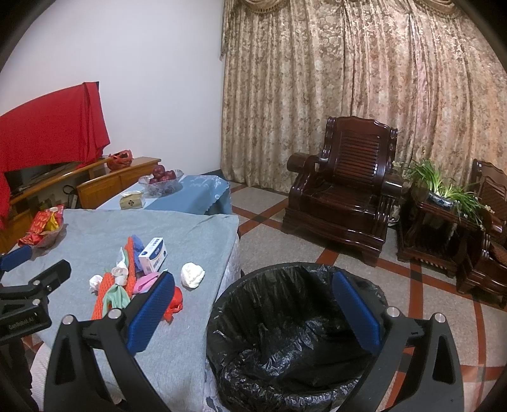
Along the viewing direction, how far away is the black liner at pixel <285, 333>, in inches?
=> The black liner at pixel <285, 333> appears at a camera distance of 16.4 in.
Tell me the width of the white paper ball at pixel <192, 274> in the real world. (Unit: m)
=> The white paper ball at pixel <192, 274> is approximately 0.053 m in width.
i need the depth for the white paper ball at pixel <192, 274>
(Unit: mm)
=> The distance between the lens and the white paper ball at pixel <192, 274> is 409 mm.
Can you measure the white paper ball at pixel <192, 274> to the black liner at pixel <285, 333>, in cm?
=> Between the white paper ball at pixel <192, 274> and the black liner at pixel <285, 333>, the distance is 26.7 cm.
